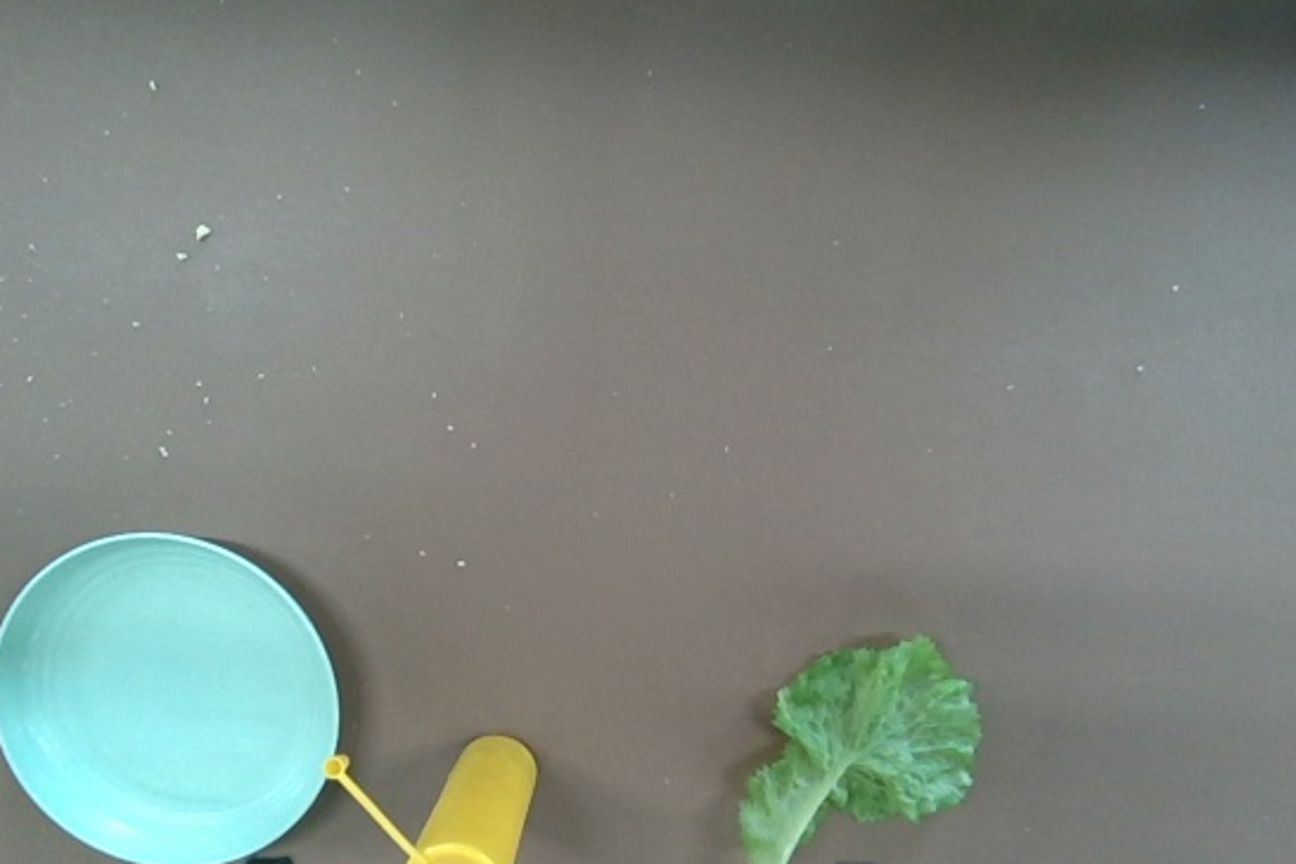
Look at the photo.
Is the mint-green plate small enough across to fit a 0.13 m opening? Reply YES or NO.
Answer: NO
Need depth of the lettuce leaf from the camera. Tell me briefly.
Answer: The distance from the camera to the lettuce leaf is 0.521 m.
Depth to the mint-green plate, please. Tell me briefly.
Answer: From where the picture was taken, the mint-green plate is about 0.532 m away.
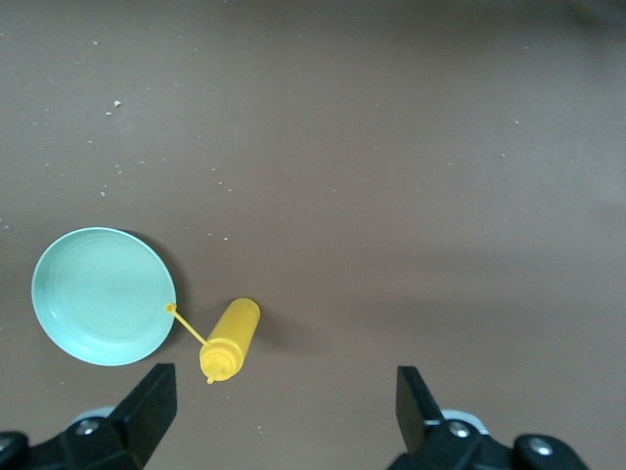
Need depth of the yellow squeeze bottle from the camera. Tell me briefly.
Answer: The distance from the camera to the yellow squeeze bottle is 0.408 m.
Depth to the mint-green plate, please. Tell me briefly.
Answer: From where the picture was taken, the mint-green plate is about 0.534 m away.
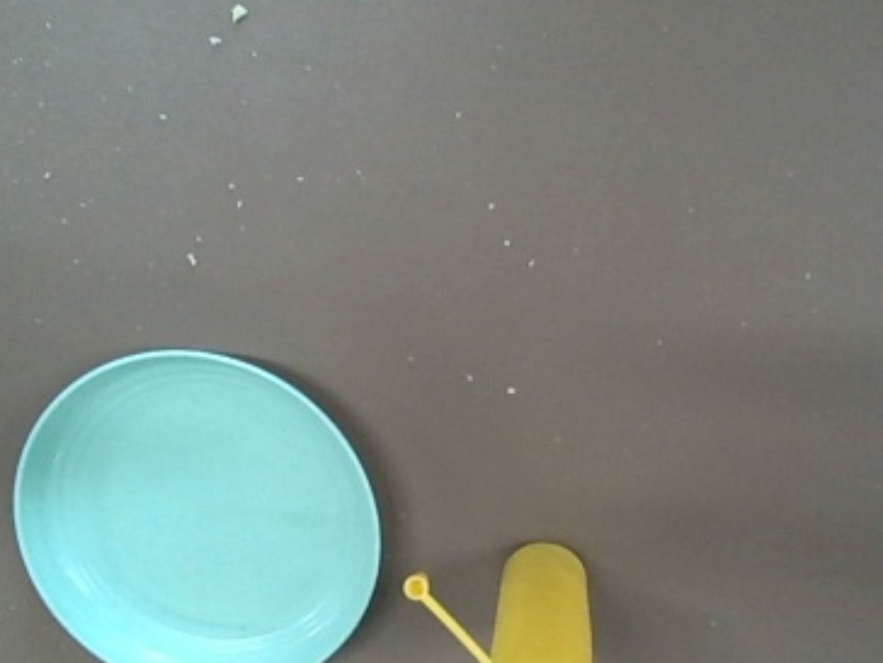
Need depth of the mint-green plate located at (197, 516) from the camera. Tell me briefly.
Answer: The distance from the camera to the mint-green plate located at (197, 516) is 0.521 m.
